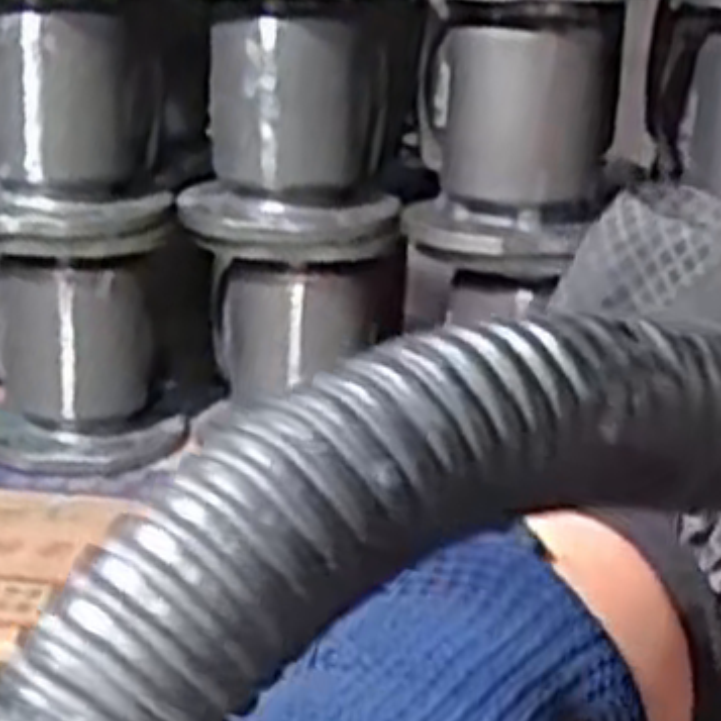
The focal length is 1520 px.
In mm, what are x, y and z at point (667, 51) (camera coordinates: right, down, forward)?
(250, -250, 1263)

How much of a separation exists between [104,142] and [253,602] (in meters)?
1.10

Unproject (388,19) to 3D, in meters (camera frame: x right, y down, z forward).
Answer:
(0.023, -0.278, 1.271)

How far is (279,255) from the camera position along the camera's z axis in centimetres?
119.1

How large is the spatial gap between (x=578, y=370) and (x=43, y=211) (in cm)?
104.5

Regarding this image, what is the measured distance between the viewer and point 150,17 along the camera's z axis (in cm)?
124.7

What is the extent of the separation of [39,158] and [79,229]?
2.45 inches

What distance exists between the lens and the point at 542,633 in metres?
0.20

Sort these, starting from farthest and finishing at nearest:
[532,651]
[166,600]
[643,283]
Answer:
[643,283], [532,651], [166,600]

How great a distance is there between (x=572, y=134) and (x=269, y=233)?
27.7 cm

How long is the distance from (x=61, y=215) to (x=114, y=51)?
0.13 m

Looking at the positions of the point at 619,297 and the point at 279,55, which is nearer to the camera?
the point at 619,297

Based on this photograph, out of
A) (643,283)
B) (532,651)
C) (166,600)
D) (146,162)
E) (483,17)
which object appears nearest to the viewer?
(166,600)

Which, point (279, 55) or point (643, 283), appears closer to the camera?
point (643, 283)

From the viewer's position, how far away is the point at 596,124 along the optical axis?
1.30m

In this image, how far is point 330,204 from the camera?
3.946ft

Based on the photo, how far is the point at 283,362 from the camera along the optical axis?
1274 millimetres

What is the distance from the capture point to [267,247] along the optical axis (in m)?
1.19

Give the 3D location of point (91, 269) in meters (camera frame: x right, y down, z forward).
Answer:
(-0.209, -0.070, 1.190)

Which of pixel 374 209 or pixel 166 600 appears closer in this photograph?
pixel 166 600

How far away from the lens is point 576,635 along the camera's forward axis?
19.9cm

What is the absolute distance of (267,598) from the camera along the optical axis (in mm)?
133

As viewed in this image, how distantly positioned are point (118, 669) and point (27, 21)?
1045mm
